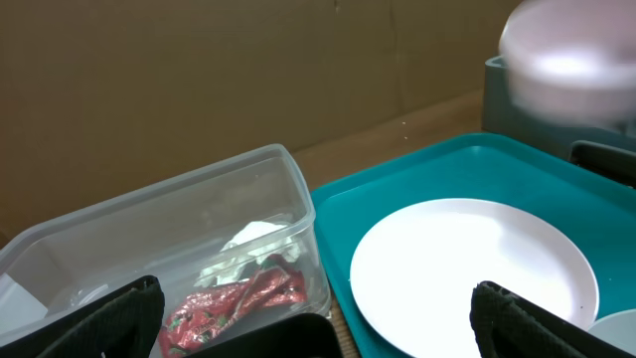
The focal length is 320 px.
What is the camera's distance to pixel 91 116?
0.52m

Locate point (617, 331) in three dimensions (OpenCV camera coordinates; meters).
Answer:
(0.181, 0.092, 0.194)

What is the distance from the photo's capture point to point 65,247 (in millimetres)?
376

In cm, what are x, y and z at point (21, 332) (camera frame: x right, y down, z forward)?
(-26.2, 13.5, 28.3)

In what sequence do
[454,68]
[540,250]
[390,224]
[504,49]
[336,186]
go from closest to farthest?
1. [540,250]
2. [504,49]
3. [390,224]
4. [336,186]
5. [454,68]

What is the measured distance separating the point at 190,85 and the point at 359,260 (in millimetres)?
410

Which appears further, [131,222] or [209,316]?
[131,222]

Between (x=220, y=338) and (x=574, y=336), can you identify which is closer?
(x=574, y=336)

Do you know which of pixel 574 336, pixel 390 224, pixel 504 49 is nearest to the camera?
pixel 574 336

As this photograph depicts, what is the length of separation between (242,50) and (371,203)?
13.02 inches

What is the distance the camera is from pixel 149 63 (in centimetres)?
50.6

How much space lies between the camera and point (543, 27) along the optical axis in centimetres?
27.5

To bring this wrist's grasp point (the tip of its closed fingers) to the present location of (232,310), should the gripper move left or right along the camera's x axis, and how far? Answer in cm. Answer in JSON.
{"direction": "left", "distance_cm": 7.8}

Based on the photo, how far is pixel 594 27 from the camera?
25.6cm

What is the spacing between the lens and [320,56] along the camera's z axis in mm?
565

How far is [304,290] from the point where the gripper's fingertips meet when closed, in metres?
0.22

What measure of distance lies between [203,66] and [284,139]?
0.19 m

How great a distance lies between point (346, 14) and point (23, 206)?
25.58 inches

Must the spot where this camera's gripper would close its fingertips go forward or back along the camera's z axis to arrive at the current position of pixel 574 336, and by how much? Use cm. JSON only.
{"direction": "back", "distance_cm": 3.3}

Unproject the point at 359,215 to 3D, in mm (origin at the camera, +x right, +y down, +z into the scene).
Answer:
(50, 44, 405)

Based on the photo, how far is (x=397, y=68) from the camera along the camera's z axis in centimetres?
61.1

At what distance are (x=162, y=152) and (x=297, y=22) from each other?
32.5 centimetres

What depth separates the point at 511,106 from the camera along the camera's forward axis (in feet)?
1.49

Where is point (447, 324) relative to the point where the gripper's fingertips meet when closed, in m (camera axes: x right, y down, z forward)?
(0.099, 0.077, 0.149)

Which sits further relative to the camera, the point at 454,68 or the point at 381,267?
the point at 454,68

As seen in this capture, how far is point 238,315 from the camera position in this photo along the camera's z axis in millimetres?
290

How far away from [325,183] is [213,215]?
0.17 meters
